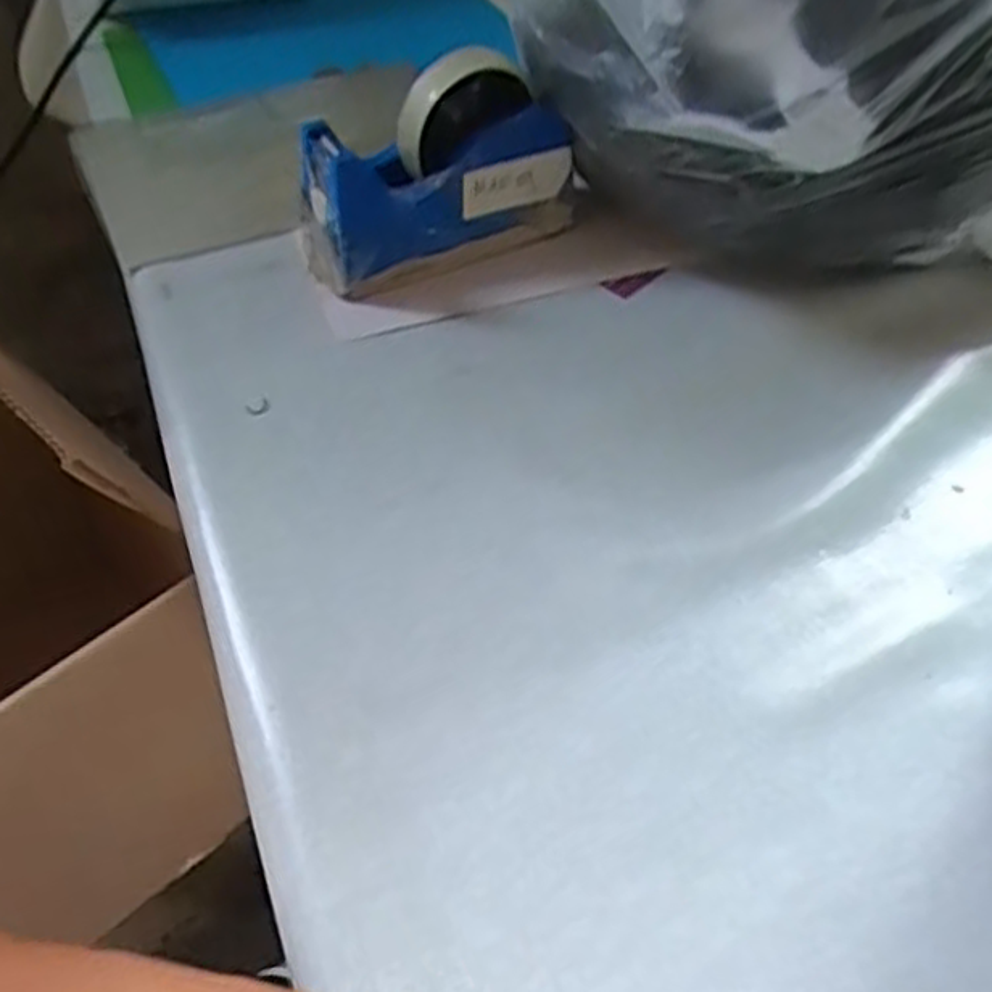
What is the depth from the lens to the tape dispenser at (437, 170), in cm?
56.7
